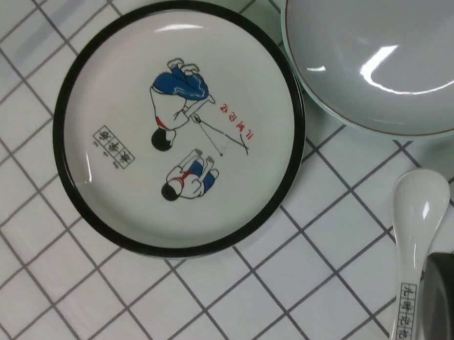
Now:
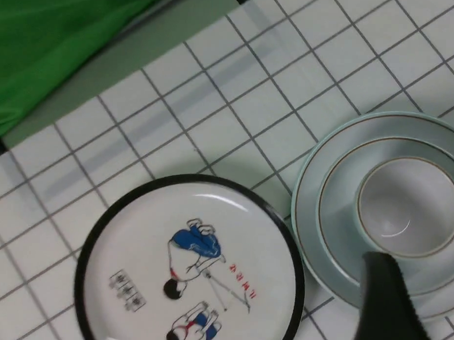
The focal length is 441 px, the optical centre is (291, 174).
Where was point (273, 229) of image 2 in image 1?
[265, 57]
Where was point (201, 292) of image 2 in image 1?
[193, 139]
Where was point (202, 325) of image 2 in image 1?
[198, 174]
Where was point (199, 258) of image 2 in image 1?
[186, 102]
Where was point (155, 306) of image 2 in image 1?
[145, 159]
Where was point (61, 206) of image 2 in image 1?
[35, 67]
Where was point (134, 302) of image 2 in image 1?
[123, 158]
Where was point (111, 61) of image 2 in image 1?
out of view
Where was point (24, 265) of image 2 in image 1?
[6, 136]
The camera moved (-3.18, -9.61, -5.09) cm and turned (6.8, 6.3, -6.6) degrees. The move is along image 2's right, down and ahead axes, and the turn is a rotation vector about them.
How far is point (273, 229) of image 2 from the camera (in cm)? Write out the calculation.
Same point in image 1: (265, 57)
Lens distortion: small
Without the rotation = (265, 57) rotated by (-6.8, -6.3, 6.6) degrees = (228, 106)
Disparity in y = 106 − 229 = -123 px
Pixels from centre = 106 − 174 = -68 px
Depth = (focal length × move down − pixels from centre × move ahead) / disparity = (441 × (-9.61) − (-68) × (-5.09)) / (-123) = (-4238.01 − 346.12) / (-123) = -4584.13 / (-123) = 37.3 cm
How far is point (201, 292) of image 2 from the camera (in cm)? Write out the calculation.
Same point in image 1: (193, 139)
Lens distortion: small
Without the rotation = (193, 139) rotated by (-6.8, -6.3, 6.6) degrees = (143, 177)
Disparity in y = 177 − 292 = -115 px
Pixels from centre = 177 − 174 = 3 px
Depth = (focal length × move down − pixels from centre × move ahead) / disparity = (441 × (-9.61) − 3 × (-5.09)) / (-115) = (-4238.01 − (-15.27)) / (-115) = -4222.74 / (-115) = 36.7 cm
